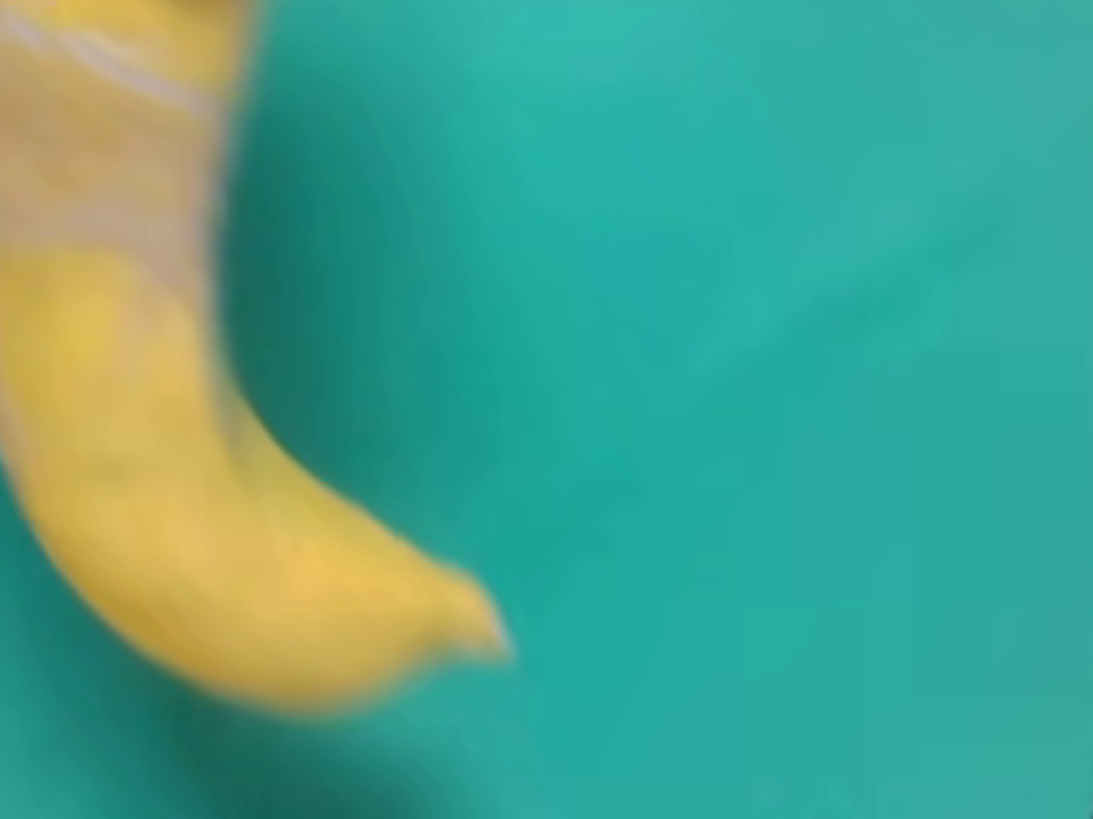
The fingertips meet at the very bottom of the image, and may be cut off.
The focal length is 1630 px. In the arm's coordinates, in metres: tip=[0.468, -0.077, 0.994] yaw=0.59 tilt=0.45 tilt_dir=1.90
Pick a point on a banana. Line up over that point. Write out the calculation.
Banana: pixel (111, 22)
Spot straight below the gripper: (296, 633)
Error right in the image ≈ -0.026 m
Error up in the image ≈ 0.074 m
Image right, in the arm's axes = (cos(yaw), sin(yaw)) = (cos(0.59), sin(0.59)) = (0.831, 0.556)
Image up, in the arm's axes = (-sin(yaw), cos(yaw)) = (-0.556, 0.831)
Move = error right · image right + error up · image up = -0.026 · (0.831, 0.556) + 0.074 · (-0.556, 0.831) = (-0.063, 0.047) m
New position = tip + move = (0.468, -0.077) + (-0.063, 0.047) = (0.405, -0.030) m
Distance to move = √((-0.063)² + 0.047²) = 0.079 m
Lined up before moving (within 0.02 m)? 0.079 ≥ 0.02, so no
